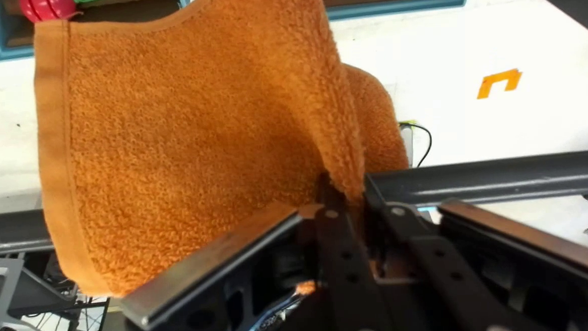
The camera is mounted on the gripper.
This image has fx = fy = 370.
(1) Work out how far the spot at (335, 159) is from the spot at (526, 81). Answer in centimeters. Just the number.
Solution: 151.5
(2) Work out how far the spot at (180, 101) is from the spot at (528, 53). Answer in centimeters. Just the number.
Solution: 144.9
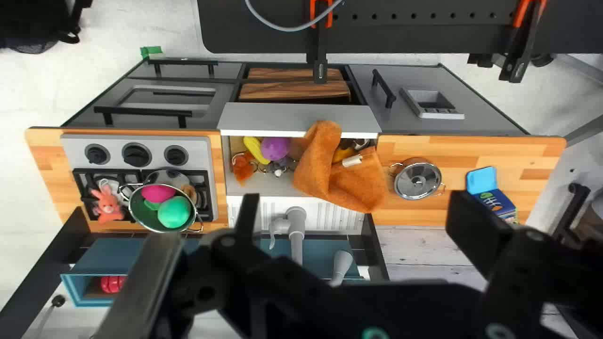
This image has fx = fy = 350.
(3) Work out how far the spot at (483, 23) is from the spot at (558, 64). Answer in centimeters. Just the number.
Solution: 99.9
(4) Work out how far the spot at (435, 25) is from the spot at (61, 14). Answer in centimeters. Just the number.
Solution: 114.0
